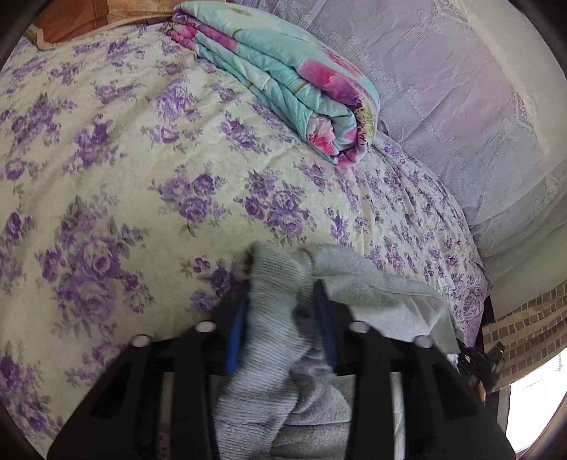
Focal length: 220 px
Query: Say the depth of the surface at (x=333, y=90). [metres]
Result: 0.248
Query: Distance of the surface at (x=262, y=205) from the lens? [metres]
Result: 0.184
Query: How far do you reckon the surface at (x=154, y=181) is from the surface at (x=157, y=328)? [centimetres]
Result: 9.4
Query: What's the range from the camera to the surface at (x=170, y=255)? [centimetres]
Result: 11.7
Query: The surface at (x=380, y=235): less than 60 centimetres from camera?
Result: yes
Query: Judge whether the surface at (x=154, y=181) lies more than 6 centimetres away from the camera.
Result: yes
